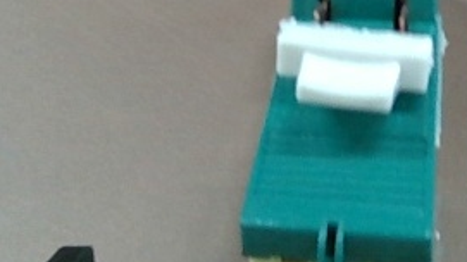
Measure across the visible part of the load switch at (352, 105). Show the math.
Real size ≈ 4.4 cm
Opposite edges: (270, 103), (442, 109)
Size in the image = √((442 - 270)² + (109 - 103)²) = 172 px
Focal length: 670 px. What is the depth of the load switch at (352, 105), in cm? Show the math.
Distance = focal length · real size / size in the image = 670 · 4.4 / 172 = 17.1 cm
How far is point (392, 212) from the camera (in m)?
0.148
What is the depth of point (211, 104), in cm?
21.5
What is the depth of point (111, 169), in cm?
19.8
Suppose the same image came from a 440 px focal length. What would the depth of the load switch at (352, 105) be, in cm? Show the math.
Distance = focal length · real size / size in the image = 440 · 4.4 / 172 = 11.3 cm
